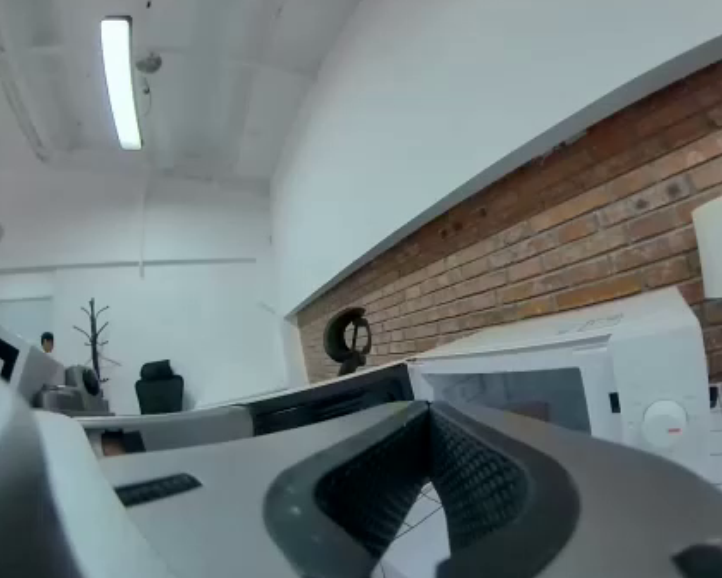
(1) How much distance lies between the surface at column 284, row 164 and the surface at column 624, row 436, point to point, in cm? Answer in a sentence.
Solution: The 3D distance between the surface at column 284, row 164 and the surface at column 624, row 436 comes to 316.5 cm.
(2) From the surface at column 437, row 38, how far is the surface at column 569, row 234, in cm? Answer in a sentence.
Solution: The real-world distance between the surface at column 437, row 38 and the surface at column 569, row 234 is approximately 87.7 cm.
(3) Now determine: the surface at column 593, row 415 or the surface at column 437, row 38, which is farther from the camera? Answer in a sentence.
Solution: In this photo, of the surface at column 593, row 415 and the surface at column 437, row 38, the more distant one is the surface at column 437, row 38.
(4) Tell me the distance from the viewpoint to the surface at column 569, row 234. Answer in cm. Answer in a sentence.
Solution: The camera depth at the surface at column 569, row 234 is 53.6 cm.
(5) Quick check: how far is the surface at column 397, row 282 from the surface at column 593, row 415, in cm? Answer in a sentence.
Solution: As the crow flies, the surface at column 397, row 282 to the surface at column 593, row 415 is 108.7 cm.
